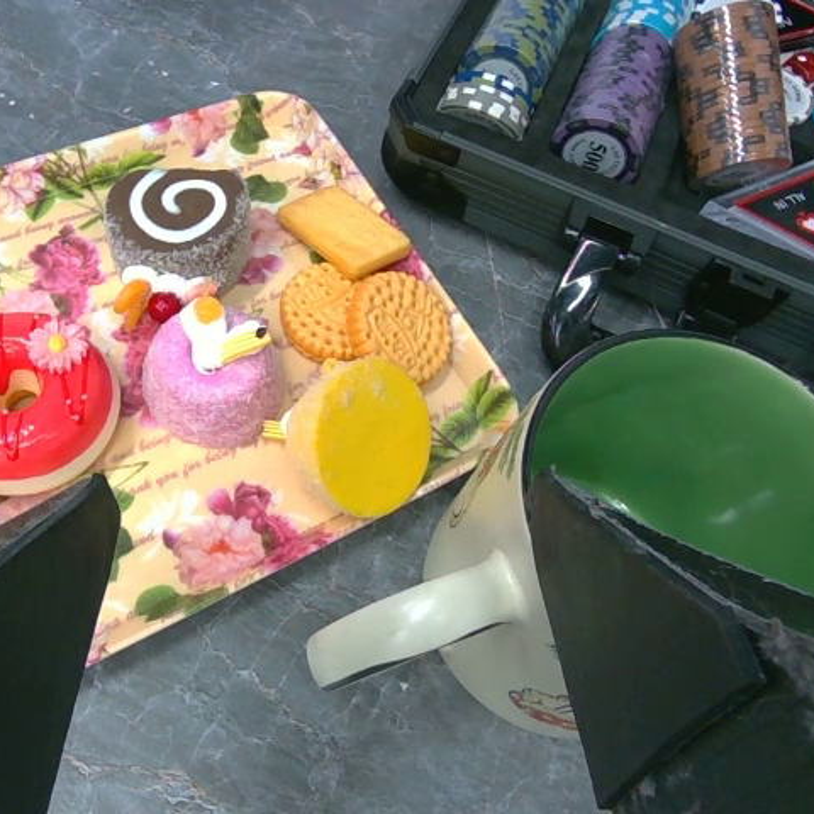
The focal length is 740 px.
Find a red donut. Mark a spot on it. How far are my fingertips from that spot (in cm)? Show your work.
Where the fingertips would meet: at (321, 492), depth ~ 15.0 cm
Red donut: at (19, 397), depth ~ 27.2 cm
Ahead = object depth - fingertip depth = 27.2 - 15.0 = 12.2 cm
Right of the fingertips ~ -11.3 cm
Down from the fingertips ~ -2.1 cm
Straight-line distance = sqrt(ahead**2 + right**2 + down**2) = sqrt(12.2**2 + (-11.3)**2 + (-2.1)**2) = 16.8 cm
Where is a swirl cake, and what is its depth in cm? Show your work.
Position in the image: (180, 211)
Edges: (107, 230), (250, 230)
Size in pixels = 250 - 107 = 143 px
True size ~ 5.6 cm
Depth = focal length * true size / size in pixels = 740 * 5.6 / 143 = 29.0 cm
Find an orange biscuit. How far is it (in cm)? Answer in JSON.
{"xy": [329, 219], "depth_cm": 32.2}
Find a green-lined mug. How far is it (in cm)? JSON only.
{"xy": [669, 419], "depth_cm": 23.4}
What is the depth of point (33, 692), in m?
0.107
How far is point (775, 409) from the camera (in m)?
0.208
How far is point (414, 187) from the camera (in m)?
0.337
